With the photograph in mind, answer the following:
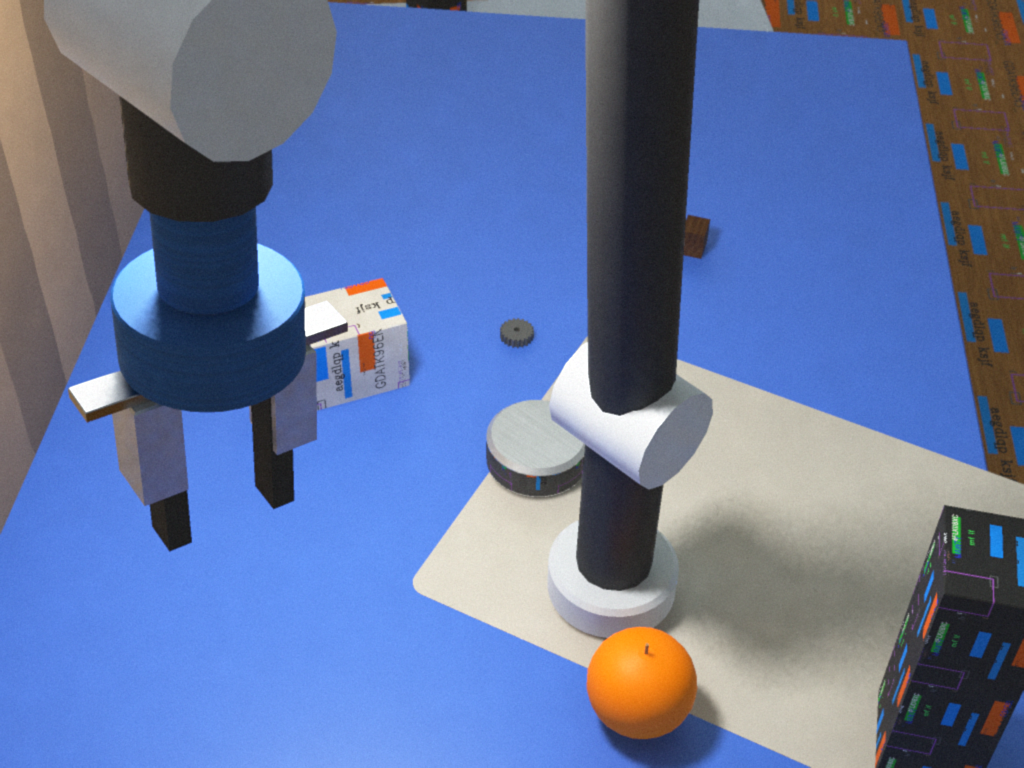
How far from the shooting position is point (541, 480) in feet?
3.840

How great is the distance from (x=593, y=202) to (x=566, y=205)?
642 millimetres

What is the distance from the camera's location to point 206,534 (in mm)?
1156

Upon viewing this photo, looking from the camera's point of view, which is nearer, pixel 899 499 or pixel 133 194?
pixel 133 194

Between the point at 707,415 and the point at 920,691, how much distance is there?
0.737 feet

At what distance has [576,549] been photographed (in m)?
1.096

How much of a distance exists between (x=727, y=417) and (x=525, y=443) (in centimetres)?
19.2

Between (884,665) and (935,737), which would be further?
(884,665)

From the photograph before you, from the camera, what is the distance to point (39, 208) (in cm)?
117.9

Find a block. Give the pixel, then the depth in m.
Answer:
(696, 236), 1.394 m

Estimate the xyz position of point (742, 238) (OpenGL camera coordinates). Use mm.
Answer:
(228, 144, -1435)

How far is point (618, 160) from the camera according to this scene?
2.591 feet

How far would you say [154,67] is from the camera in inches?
20.04

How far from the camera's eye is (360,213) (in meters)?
1.451

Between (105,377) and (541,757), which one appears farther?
(541,757)

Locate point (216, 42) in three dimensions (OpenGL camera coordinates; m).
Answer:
(-0.104, 0.120, -0.510)

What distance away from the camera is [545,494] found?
1183mm

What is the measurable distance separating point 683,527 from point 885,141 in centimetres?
59.9
